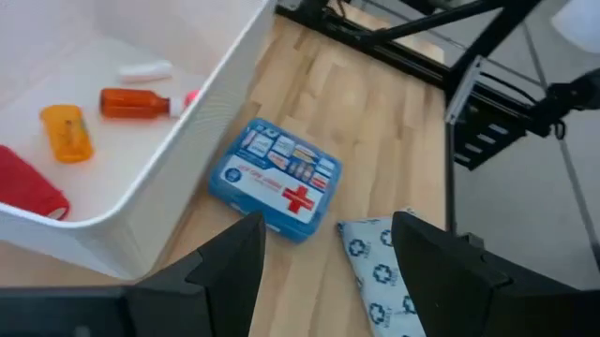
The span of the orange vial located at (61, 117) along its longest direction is 2.7 inches.
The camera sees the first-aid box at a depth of 16.1 inches.
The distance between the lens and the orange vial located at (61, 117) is 13.9 inches.
